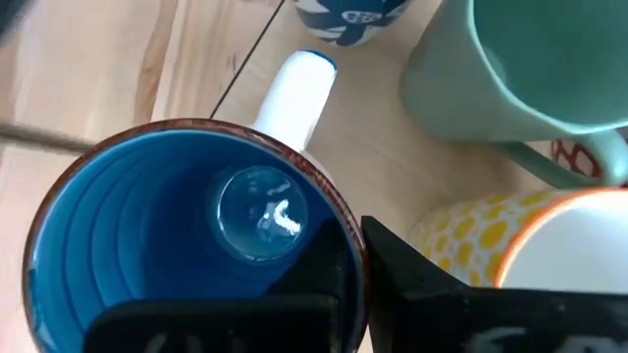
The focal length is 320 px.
What is the distance between the camera and the spot at 419,123 in cm? Tell me briefly.
It's 20 cm away.
Which is the far one, the spot at 114,87 or the spot at 460,237? Tell me briefly.
I'd go with the spot at 114,87.
How far is the spot at 359,67 from me, looking through this camera in cm? Tell me briefly.
About 20 cm.
What's the distance from my viewpoint to the spot at 87,107 in cm? Tell me briefly.
The spot at 87,107 sits about 23 cm away.
